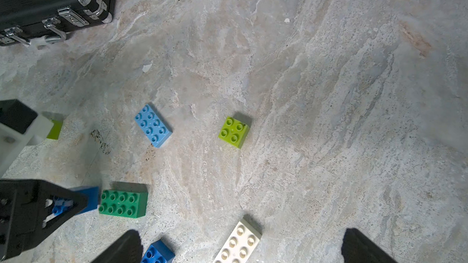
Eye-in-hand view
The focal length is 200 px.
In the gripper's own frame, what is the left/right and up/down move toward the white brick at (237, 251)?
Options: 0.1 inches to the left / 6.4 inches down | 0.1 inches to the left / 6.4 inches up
0.1 inches to the left / 6.4 inches down
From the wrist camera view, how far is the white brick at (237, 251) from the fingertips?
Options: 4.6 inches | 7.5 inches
7.5 inches
